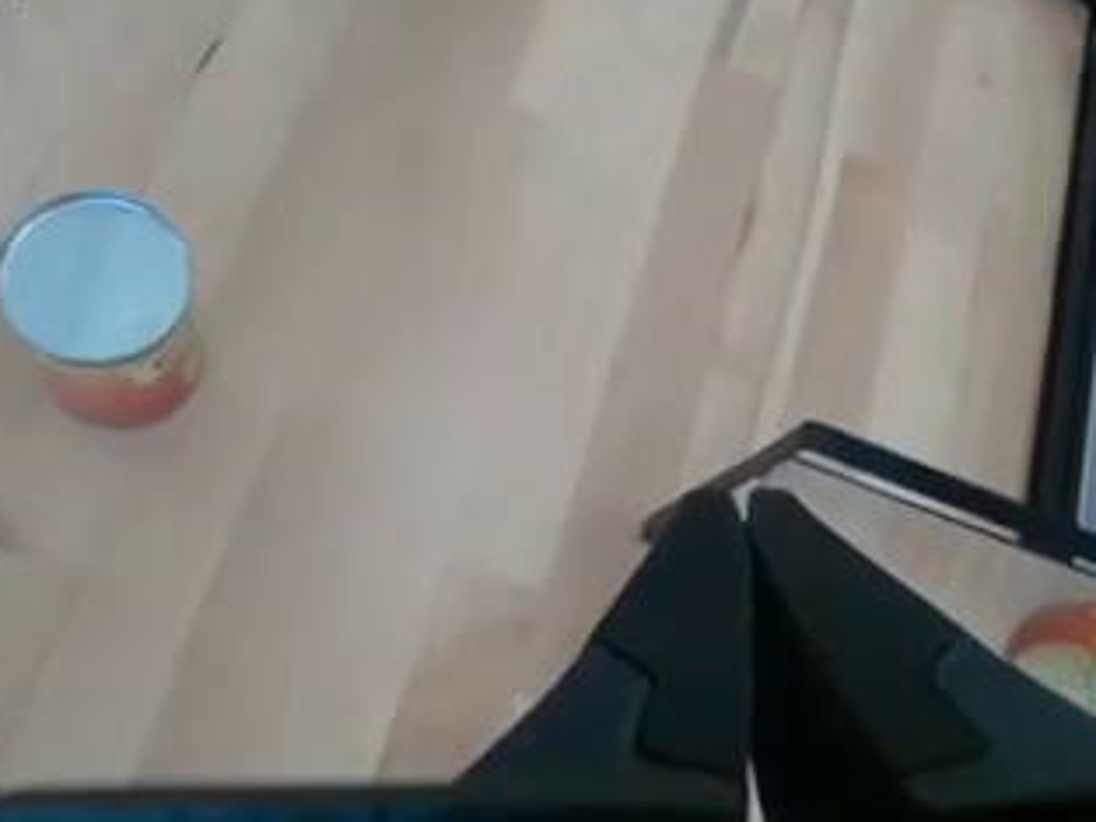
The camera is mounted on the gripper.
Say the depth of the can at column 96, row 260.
It's about 42 cm away.
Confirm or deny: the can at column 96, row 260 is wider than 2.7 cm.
Yep
